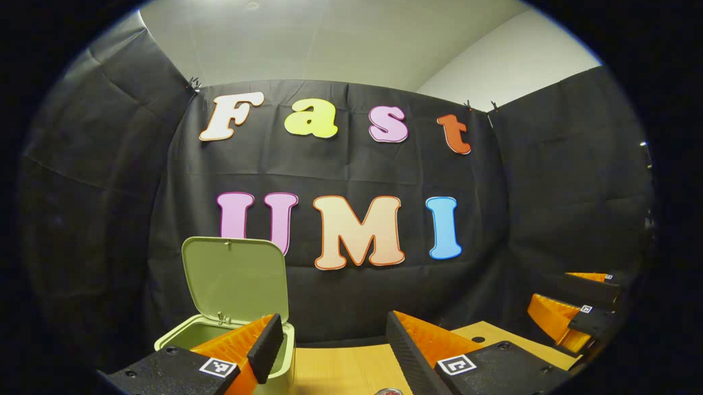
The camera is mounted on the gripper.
For this image, determine the depth of point [245, 114].
1. 30.9 inches 2. 57.7 inches 3. 107.8 inches 4. 201.4 inches
1.
From where this photo was taken, how far away is point [233, 261]?
1. 24.9 inches 2. 11.3 inches 3. 120.3 inches 4. 54.7 inches
2.
how far away is point [399, 276] from the camera in this shot
1. 61.9 inches 2. 28.6 inches
2.
Depth estimate for point [301, 129], please.
1. 32.2 inches 2. 15.5 inches 3. 7.5 inches
1.
